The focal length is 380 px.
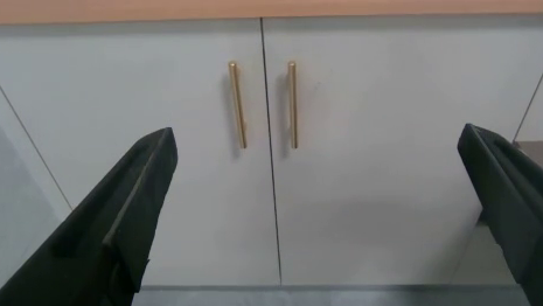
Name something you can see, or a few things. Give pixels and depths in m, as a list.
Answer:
- cabinet doors (265,176): 0.696 m

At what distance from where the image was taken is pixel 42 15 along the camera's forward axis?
0.516 m

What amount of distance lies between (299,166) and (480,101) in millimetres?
313

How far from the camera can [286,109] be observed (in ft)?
1.965

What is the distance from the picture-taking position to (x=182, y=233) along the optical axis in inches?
32.04

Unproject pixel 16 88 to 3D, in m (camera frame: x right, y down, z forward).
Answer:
(-0.389, -0.099, 0.601)

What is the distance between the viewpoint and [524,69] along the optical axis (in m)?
0.533

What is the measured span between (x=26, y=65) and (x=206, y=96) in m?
0.264

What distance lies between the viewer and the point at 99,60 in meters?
0.560

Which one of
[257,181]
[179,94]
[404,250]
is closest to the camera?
[179,94]

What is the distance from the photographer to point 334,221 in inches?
30.37

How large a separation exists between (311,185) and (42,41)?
0.478 metres

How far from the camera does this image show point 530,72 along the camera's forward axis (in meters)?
0.537

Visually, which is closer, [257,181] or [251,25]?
[251,25]

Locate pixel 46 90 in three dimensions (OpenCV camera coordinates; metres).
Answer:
(-0.344, -0.096, 0.601)

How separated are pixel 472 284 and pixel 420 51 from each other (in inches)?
26.73

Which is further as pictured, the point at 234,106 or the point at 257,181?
the point at 257,181

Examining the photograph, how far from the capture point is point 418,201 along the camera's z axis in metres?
0.726
